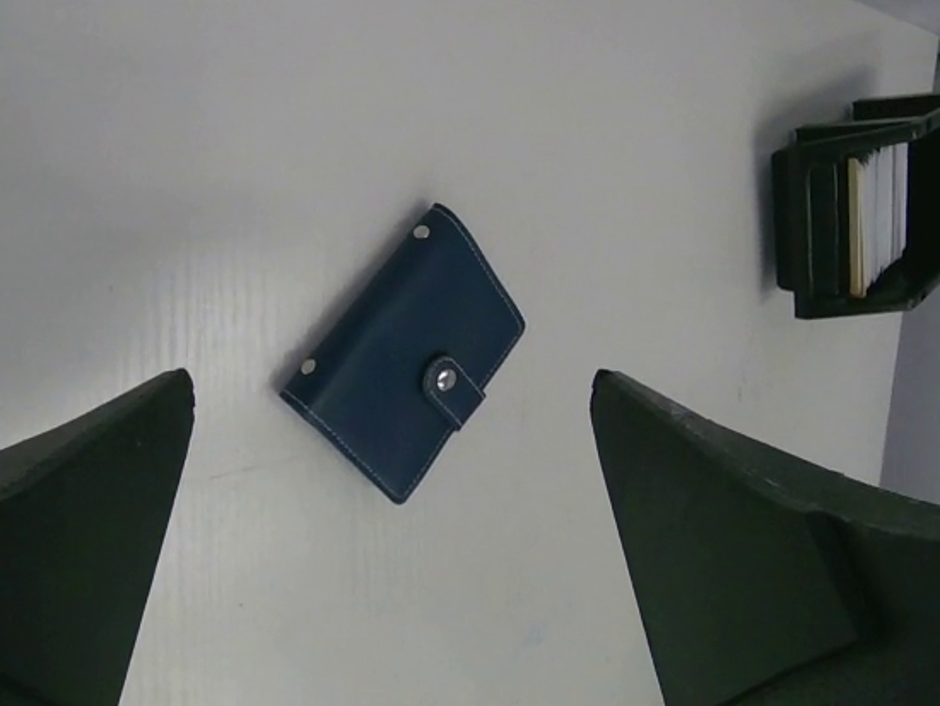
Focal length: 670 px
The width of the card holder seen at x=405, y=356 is 10.3 cm.
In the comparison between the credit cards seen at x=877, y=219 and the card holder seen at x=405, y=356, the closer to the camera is the card holder.
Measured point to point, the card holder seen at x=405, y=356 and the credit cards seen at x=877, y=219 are 34.8 cm apart.
